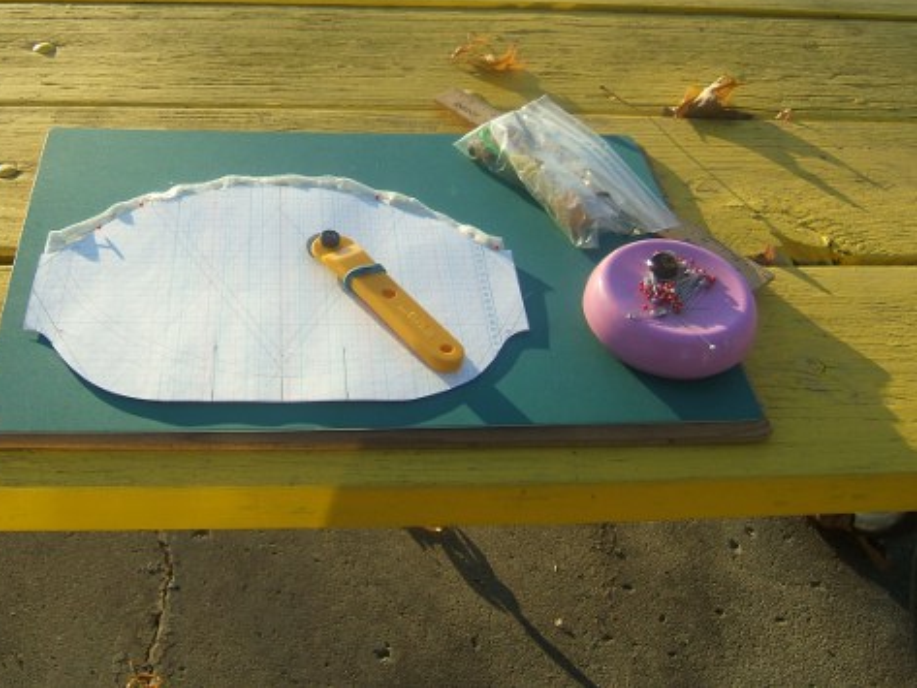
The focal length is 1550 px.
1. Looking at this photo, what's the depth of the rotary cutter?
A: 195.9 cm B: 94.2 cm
B: 94.2 cm
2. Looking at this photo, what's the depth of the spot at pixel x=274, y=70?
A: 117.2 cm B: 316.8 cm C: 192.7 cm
A: 117.2 cm
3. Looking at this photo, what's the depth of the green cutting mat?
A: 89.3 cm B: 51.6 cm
A: 89.3 cm
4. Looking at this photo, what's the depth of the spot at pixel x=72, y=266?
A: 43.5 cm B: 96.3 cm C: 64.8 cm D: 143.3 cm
B: 96.3 cm
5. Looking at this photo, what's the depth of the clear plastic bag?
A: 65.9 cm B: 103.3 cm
B: 103.3 cm
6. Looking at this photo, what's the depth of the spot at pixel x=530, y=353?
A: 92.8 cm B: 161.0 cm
A: 92.8 cm
